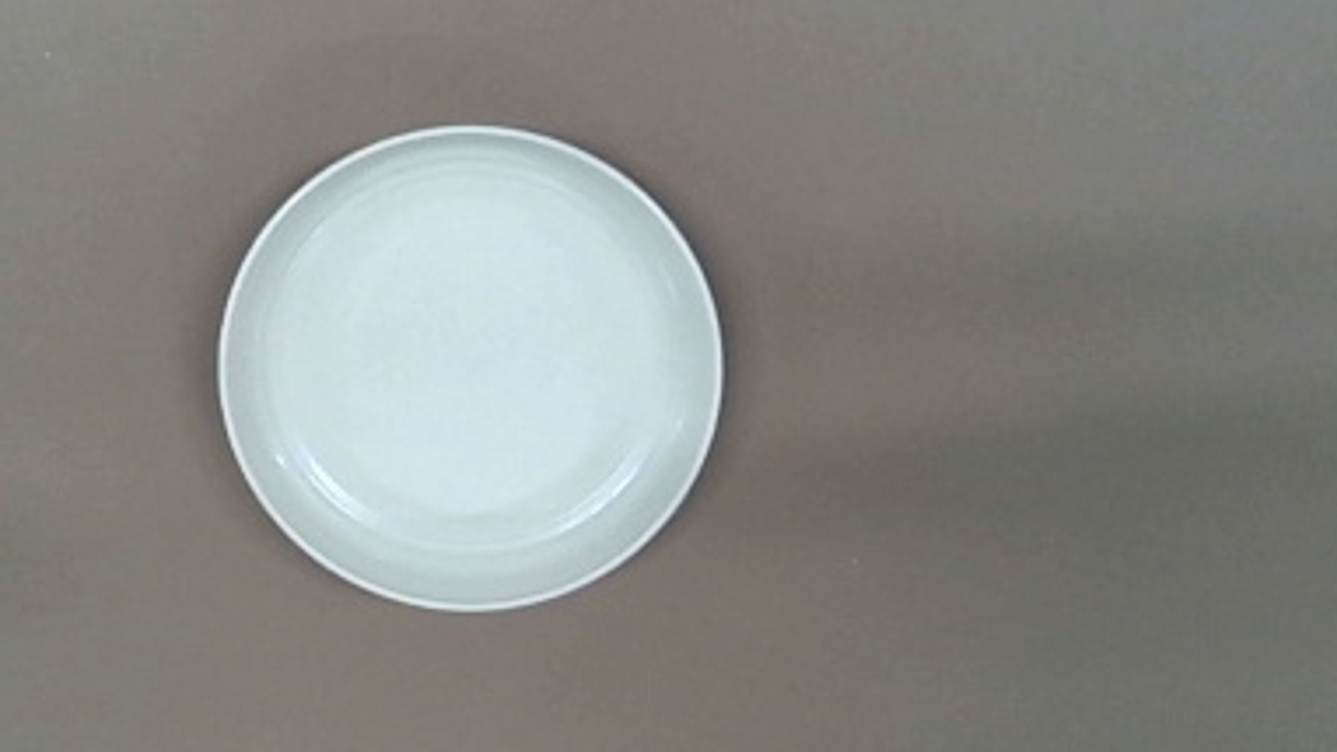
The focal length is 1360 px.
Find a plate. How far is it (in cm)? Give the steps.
Location: (470, 348)
Endpoints: (222, 369), (719, 369)
Apparent size = 719 - 222 = 497 px
Real size ≈ 19.8 cm
Depth = focal length * real size / apparent size = 1360 * 19.8 / 497 = 54.2 cm
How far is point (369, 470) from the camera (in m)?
0.56
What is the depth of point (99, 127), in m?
0.54
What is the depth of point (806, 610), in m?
0.58
